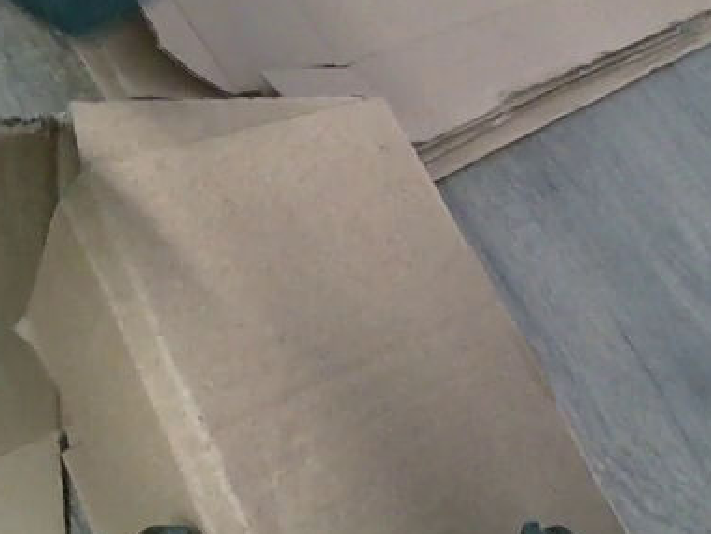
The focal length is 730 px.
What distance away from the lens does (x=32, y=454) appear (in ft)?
0.80

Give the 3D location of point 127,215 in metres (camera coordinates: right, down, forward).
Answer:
(-0.031, -0.007, 0.098)

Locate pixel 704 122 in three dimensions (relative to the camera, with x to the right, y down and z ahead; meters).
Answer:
(0.215, -0.089, 0.456)

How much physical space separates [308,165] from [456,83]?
261mm

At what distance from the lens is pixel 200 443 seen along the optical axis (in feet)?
0.29

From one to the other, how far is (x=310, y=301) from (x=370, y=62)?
10.93 inches

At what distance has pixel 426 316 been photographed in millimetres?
113

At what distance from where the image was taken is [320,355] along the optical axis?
0.10 metres

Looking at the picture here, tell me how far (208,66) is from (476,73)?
5.40 inches

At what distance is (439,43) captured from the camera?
1.248ft

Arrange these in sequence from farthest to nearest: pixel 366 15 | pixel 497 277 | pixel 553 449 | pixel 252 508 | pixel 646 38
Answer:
1. pixel 646 38
2. pixel 366 15
3. pixel 497 277
4. pixel 553 449
5. pixel 252 508

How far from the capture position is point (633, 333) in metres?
0.36

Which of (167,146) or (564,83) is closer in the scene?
(167,146)

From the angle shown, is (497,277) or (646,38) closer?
(497,277)

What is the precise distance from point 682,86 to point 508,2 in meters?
0.13

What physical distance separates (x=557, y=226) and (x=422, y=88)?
9.8cm

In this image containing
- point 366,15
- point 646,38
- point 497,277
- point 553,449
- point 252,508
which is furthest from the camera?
point 646,38

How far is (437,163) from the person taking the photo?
0.35 metres

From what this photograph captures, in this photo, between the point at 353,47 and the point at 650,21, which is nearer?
the point at 353,47

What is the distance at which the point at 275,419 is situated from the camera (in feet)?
0.30

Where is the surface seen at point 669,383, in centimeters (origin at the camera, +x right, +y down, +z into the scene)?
(15.4, 5.7, 35.5)

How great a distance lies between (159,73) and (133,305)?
215 millimetres

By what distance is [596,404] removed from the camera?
33.4 cm
